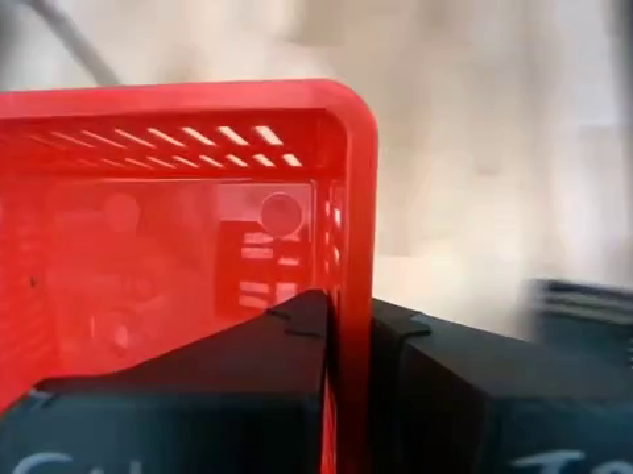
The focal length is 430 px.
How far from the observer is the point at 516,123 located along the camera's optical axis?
0.413 m

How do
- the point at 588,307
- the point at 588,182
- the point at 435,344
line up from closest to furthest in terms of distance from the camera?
the point at 435,344 < the point at 588,307 < the point at 588,182

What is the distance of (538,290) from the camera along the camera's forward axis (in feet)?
1.158

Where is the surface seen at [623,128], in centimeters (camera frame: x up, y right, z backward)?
(10.0, 28.1, -41.1)

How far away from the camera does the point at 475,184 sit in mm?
394

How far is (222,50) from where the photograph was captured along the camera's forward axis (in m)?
0.440

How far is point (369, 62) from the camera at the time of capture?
1.424 ft

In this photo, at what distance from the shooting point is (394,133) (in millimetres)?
410

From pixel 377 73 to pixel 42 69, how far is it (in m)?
0.352

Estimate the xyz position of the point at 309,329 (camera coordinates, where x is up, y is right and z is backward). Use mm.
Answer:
(-14, -1, -66)

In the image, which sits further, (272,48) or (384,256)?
(272,48)

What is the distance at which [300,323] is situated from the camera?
0.071 metres

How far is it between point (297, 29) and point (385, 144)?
161mm

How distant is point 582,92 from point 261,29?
12.66 inches

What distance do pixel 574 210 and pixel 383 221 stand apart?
0.167m

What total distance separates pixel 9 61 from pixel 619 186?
0.616 metres

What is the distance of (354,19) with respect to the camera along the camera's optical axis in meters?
0.451

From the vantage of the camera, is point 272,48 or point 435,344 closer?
point 435,344

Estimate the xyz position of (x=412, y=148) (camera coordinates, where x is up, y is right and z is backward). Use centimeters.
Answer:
(8.3, 8.8, -40.5)

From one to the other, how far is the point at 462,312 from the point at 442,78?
22.9 centimetres

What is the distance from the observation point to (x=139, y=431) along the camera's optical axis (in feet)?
0.119

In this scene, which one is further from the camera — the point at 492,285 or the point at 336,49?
the point at 336,49

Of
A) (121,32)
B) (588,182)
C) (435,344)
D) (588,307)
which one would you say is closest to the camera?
(435,344)
